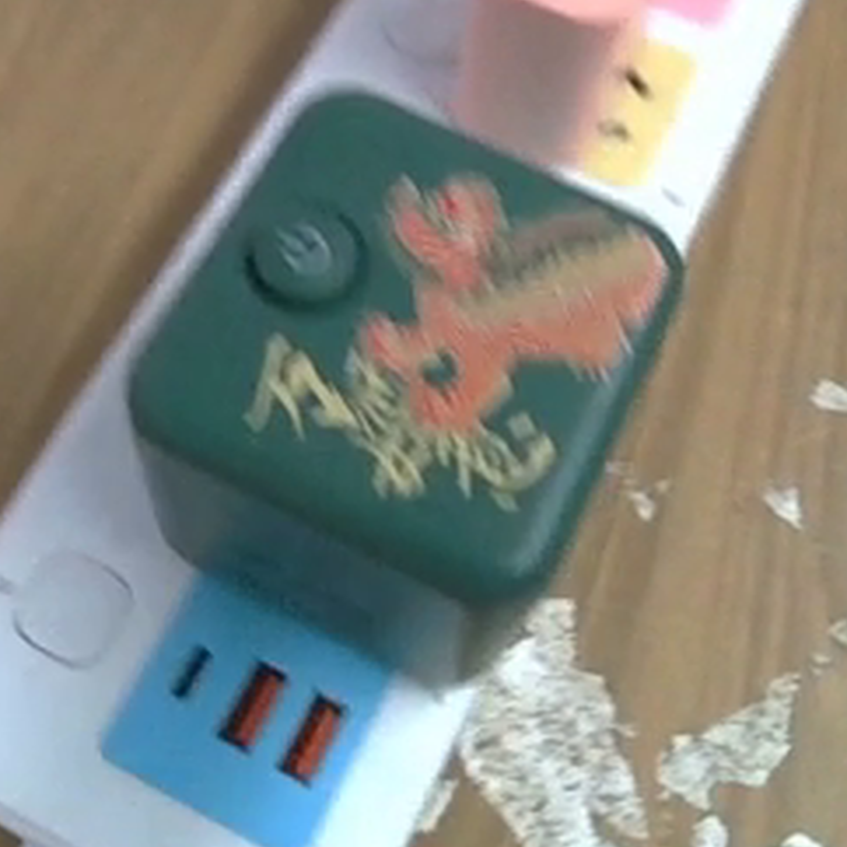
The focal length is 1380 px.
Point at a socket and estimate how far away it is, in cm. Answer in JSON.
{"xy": [246, 719], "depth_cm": 19.7}
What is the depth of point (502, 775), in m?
0.228
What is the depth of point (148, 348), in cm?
16.3
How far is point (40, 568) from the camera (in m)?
0.206
